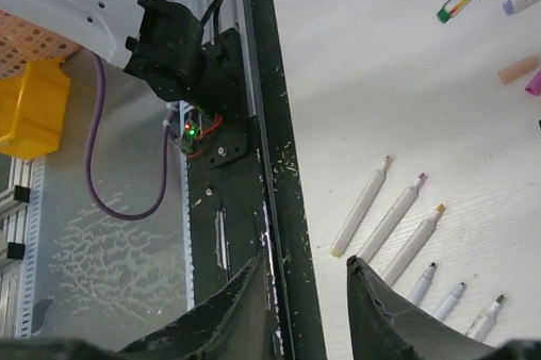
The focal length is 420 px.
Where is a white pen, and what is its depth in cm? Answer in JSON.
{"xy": [362, 203], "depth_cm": 41.0}
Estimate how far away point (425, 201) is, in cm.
38.4
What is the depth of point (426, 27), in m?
0.427
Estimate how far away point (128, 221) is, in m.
0.588
